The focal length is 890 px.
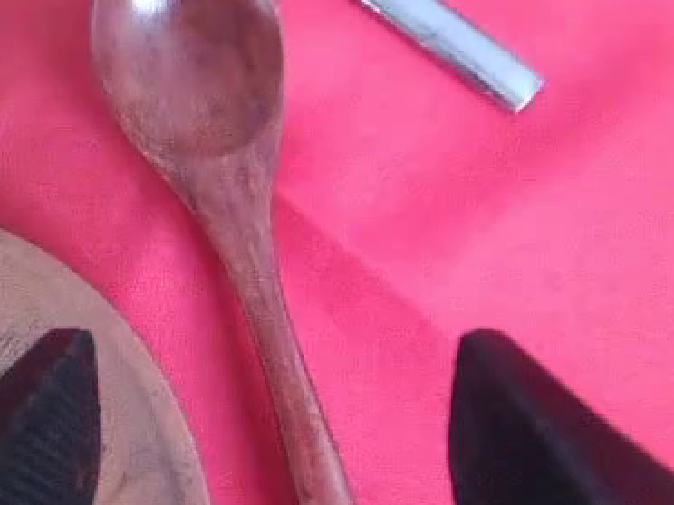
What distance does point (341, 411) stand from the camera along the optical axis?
190mm

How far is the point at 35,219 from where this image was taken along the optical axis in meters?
0.195

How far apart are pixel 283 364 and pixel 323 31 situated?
0.073 meters

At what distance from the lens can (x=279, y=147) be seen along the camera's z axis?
192 mm

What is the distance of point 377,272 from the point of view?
7.53 inches

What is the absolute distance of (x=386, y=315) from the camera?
0.191m

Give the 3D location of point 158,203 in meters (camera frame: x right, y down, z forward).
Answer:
(-0.039, -0.011, 0.194)

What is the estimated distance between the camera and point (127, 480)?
0.184 meters

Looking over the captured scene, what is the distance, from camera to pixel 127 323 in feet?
0.601

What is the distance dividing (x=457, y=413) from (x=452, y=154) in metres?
0.083

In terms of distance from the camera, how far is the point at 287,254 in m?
0.192

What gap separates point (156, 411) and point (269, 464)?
0.026 meters

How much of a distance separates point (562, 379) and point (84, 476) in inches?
4.24

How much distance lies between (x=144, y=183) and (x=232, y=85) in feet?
0.100

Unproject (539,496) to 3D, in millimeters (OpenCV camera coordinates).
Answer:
(20, 24, 93)

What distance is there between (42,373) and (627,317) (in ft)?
0.417

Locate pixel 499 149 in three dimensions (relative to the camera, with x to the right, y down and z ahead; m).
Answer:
(0.034, -0.022, 0.191)

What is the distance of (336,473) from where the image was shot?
181 mm
